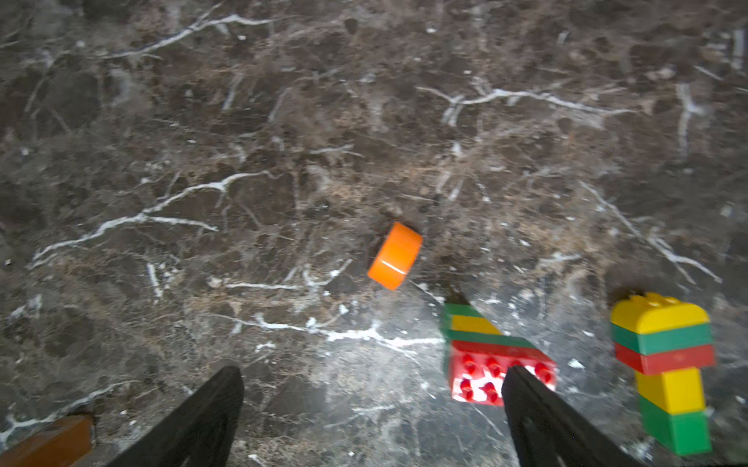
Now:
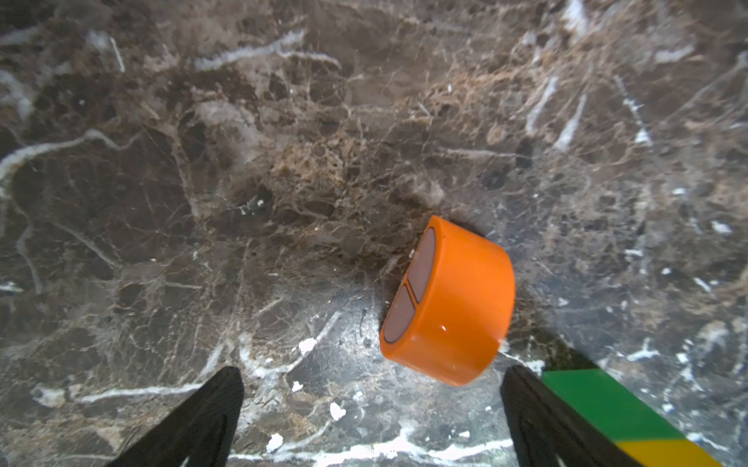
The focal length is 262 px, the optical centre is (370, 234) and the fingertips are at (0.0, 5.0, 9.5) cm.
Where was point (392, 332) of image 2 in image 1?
[371, 264]
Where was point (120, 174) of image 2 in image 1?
[271, 188]
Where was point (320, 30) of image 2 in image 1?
[358, 145]
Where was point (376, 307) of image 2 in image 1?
[367, 259]
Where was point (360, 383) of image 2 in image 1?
[356, 296]
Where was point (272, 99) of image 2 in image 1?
[336, 167]
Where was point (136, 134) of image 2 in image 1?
[281, 174]
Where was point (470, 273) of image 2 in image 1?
[401, 239]
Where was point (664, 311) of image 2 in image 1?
[501, 280]
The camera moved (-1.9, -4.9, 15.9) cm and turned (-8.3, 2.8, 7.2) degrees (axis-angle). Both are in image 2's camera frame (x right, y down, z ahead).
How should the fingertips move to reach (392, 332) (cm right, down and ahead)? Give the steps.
In image 1: (371, 264)
Lens distortion: small
Corrected for the turn = (371, 264) rotated by (8.3, -2.8, -7.2) degrees = (360, 226)
Disparity in y = 226 − 332 = -106 px
Pixels from centre = 226 − 234 = -8 px
Depth = (focal length × move down − pixels from centre × move ahead) / disparity = (262 × (-4.9) − (-8) × 15.9) / (-106) = (-1283.8 − (-127.2)) / (-106) = -1156.6 / (-106) = 10.9 cm
Right of the camera ≈ 0.9 cm
Down from the camera ≈ 3.8 cm
From the fingertips = (right, down, depth) − fingertips = (0.9, 3.8, 10.9) − (0.0, 5.0, 9.5) = (0.9, -1.2, 1.4) cm
Between the fingers? no
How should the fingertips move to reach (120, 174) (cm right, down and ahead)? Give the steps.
In image 1: (271, 188)
Lens distortion: small
Corrected for the turn = (271, 188) rotated by (8.3, -2.8, -7.2) degrees = (245, 161)
Disparity in x = 245 − 120 = 125 px
Pixels from centre = 245 − 370 = -125 px
Depth = (focal length × move right − pixels from centre × move ahead) / disparity = (262 × (-1.9) − (-125) × 15.9) / 125 = (-497.8 − (-1987.5)) / 125 = 1489.7 / 125 = 11.9 cm
Right of the camera = (x − centre x) × depth / focal length = (120 − 370) × 11.9 / 262 = -11.4 cm
Down from the camera = (y − centre y) × depth / focal length = (174 − 234) × 11.9 / 262 = -2.7 cm
From the fingertips = (right, down, depth) − fingertips = (-11.4, -2.7, 11.9) − (0.0, 5.0, 9.5) = (-11.4, -7.7, 2.4) cm
Between the fingers? no
